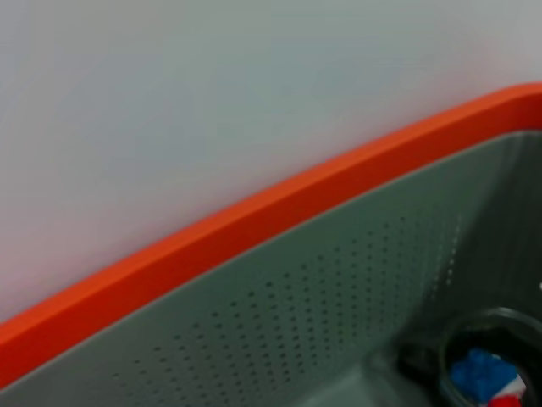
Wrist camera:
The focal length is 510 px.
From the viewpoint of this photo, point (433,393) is thirty-two centimetres away.
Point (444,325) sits thirty-four centimetres from the camera.
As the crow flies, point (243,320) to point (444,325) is fifteen centimetres.
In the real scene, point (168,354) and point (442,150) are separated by sixteen centimetres, point to point.
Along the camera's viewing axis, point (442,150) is twenty-five centimetres out.
